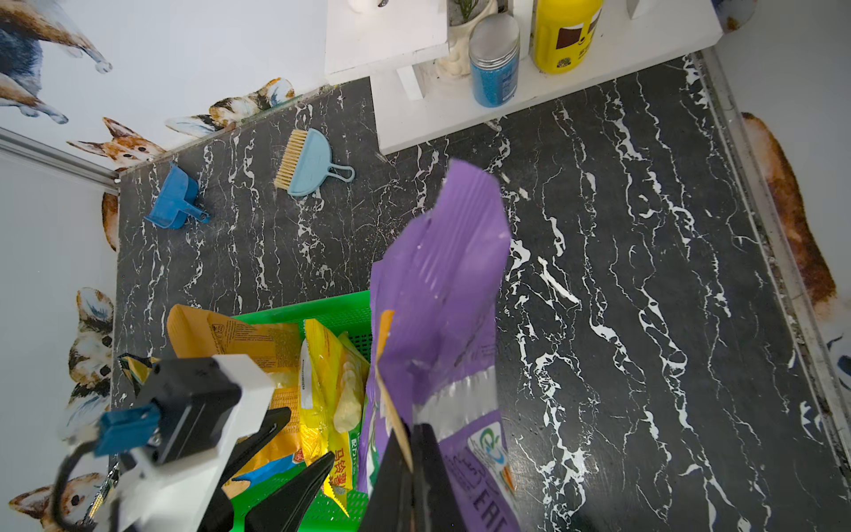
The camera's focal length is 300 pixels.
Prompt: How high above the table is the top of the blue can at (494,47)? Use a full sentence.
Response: The top of the blue can at (494,47) is 4.0 inches above the table.

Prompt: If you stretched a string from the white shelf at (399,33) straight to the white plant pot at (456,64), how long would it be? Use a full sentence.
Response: Going straight from the white shelf at (399,33) to the white plant pot at (456,64) covers 5.7 inches.

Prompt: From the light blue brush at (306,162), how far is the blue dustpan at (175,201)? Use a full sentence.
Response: Taking depth into account, the light blue brush at (306,162) and the blue dustpan at (175,201) are 12.4 inches apart.

